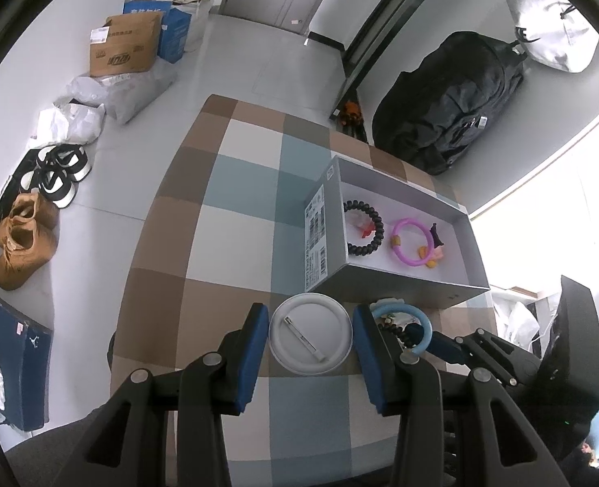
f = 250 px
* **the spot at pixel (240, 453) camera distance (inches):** 5
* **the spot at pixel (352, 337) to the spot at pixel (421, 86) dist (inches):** 23
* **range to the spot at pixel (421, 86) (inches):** 18
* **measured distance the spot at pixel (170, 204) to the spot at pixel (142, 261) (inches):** 2
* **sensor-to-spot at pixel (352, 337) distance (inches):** 4
